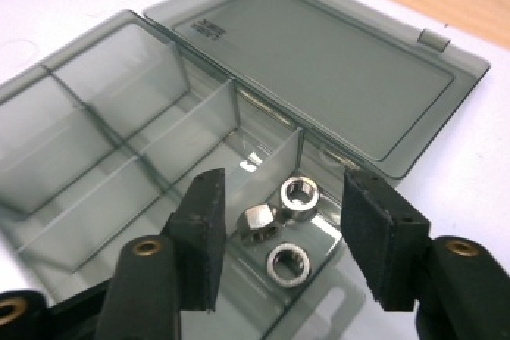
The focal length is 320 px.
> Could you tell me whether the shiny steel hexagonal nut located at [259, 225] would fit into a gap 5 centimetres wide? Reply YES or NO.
YES.
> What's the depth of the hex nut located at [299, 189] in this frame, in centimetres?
Roughly 17.8 centimetres.
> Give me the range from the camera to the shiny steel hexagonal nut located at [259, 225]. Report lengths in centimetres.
Roughly 16.1 centimetres.
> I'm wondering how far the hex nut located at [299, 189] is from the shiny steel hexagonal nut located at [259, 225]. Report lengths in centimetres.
Roughly 3.3 centimetres.
